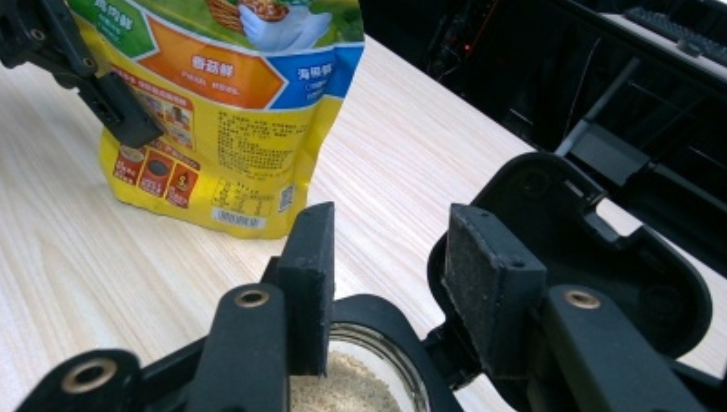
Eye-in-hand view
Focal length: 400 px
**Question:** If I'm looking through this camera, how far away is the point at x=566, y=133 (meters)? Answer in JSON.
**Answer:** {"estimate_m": 1.787}

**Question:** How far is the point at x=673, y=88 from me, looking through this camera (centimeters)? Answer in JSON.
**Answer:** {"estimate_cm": 154.1}

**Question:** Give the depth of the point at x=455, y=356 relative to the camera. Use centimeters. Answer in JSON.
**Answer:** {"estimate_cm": 15.4}

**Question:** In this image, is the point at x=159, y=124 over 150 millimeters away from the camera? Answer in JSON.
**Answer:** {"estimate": true}

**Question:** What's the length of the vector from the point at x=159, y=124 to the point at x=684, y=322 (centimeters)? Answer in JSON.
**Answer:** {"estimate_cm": 24.4}

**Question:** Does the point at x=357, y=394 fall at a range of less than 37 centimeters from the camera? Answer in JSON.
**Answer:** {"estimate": true}

